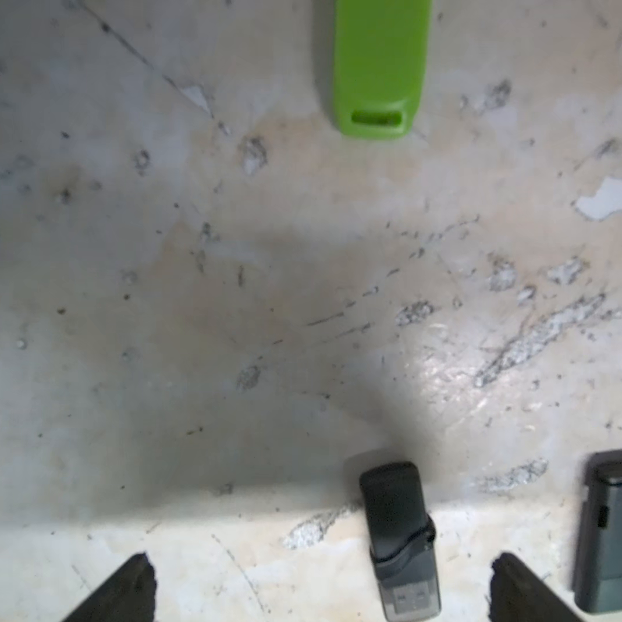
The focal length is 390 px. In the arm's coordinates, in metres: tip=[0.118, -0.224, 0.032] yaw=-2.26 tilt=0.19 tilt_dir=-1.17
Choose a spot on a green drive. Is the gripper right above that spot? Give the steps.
Green drive: at (379, 67)
Spot straight below the gripper: (331, 501)
Offset right in the picture ≈ 0.009 m
Offset up in the picture ≈ 0.104 m
Picture right, in the arm's axes = (cos(yaw), sin(yaw)) = (cos(-2.26), sin(-2.26)) = (-0.636, -0.772)
Picture up, in the arm's axes = (-sin(yaw), cos(yaw)) = (0.772, -0.636)
Move = offset right × picture right + offset up × picture up = 0.009 × (-0.636, -0.772) + 0.104 × (0.772, -0.636) = (0.075, -0.073) m
Goal = tip + move = (0.118, -0.224) + (0.075, -0.073) = (0.193, -0.297) m
Distance to move = √(0.075² + (-0.073)²) = 0.105 m
Lined up (within 0.02 m)? 0.105 ≥ 0.02, so no
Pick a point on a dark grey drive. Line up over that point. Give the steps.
Dark grey drive: at (618, 531)
Spot straight below the gripper: (331, 501)
Offset right in the picture ≈ 0.087 m
Offset up in the picture ≈ -0.008 m
Picture right, in the arm's axes = (cos(yaw), sin(yaw)) = (cos(-2.26), sin(-2.26)) = (-0.636, -0.772)
Picture up, in the arm's axes = (-sin(yaw), cos(yaw)) = (0.772, -0.636)
Move = offset right × picture right + offset up × picture up = 0.087 × (-0.636, -0.772) + (-0.008) × (0.772, -0.636) = (-0.062, -0.062) m
Goal = tip + move = (0.118, -0.224) + (-0.062, -0.062) = (0.056, -0.286) m
Distance to move = √((-0.062)² + (-0.062)²) = 0.088 m
Lined up before moving (within 0.02 m)? 0.088 ≥ 0.02, so no
